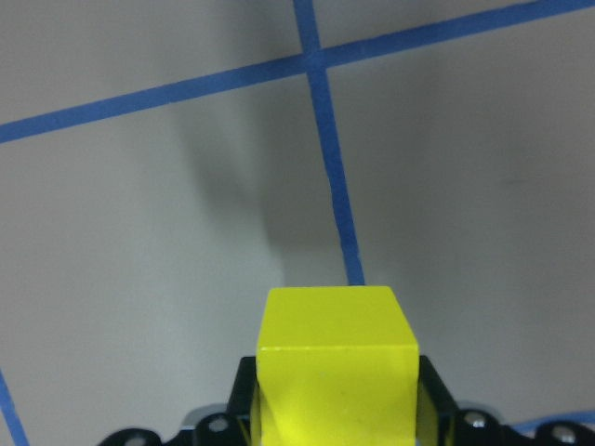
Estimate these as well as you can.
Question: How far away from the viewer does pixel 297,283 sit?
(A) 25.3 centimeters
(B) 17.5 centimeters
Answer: A

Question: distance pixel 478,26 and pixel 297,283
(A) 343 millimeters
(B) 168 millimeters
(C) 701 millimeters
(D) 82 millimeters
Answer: B

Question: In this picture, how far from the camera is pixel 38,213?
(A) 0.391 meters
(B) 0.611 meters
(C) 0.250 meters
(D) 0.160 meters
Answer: C

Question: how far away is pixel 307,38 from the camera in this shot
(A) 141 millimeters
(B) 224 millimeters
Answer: B

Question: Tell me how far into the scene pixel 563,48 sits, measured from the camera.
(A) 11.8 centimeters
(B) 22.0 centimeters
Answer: B

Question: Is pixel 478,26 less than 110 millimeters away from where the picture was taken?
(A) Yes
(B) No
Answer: B

